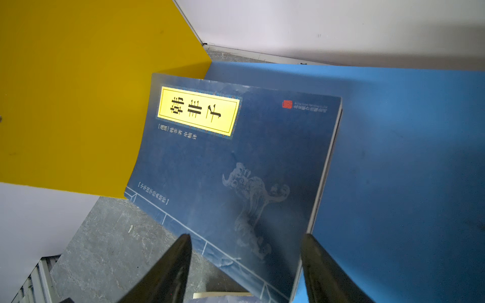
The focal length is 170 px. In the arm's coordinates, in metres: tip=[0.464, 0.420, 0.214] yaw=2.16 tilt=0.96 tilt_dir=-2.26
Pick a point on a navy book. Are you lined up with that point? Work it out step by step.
Navy book: at (231, 168)
Where the gripper would land if lowered straight down: (246, 242)
Offset right in the image ~ -0.009 m
Offset up in the image ~ 0.042 m
Image right, in the arm's axes = (cos(yaw), sin(yaw)) = (cos(2.16), sin(2.16)) = (-0.556, 0.831)
Image up, in the arm's axes = (-sin(yaw), cos(yaw)) = (-0.831, -0.556)
Move = offset right * image right + offset up * image up = -0.009 * (-0.556, 0.831) + 0.042 * (-0.831, -0.556) = (-0.030, -0.031) m
Target = tip + move = (0.464, 0.420) + (-0.030, -0.031) = (0.434, 0.389) m
Length of the move = sqrt((-0.030)**2 + (-0.031)**2) = 0.043 m
Lined up (within 0.02 m)? 0.043 >= 0.02, so no
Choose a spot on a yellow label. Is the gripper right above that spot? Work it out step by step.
Yellow label: at (206, 111)
Where the gripper would land if lowered straight down: (246, 242)
Offset right in the image ~ -0.030 m
Offset up in the image ~ 0.087 m
Image right, in the arm's axes = (cos(yaw), sin(yaw)) = (cos(2.16), sin(2.16)) = (-0.556, 0.831)
Image up, in the arm's axes = (-sin(yaw), cos(yaw)) = (-0.831, -0.556)
Move = offset right * image right + offset up * image up = -0.030 * (-0.556, 0.831) + 0.087 * (-0.831, -0.556) = (-0.056, -0.073) m
Target = tip + move = (0.464, 0.420) + (-0.056, -0.073) = (0.408, 0.347) m
Length of the move = sqrt((-0.056)**2 + (-0.073)**2) = 0.092 m
Lined up (within 0.02 m)? 0.092 >= 0.02, so no
